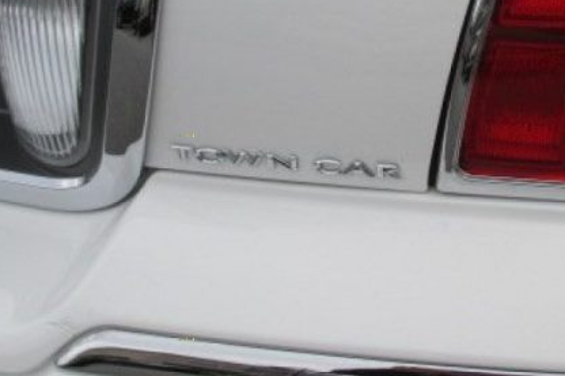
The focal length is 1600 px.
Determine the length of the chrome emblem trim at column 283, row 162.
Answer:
approximately 17.0 centimeters
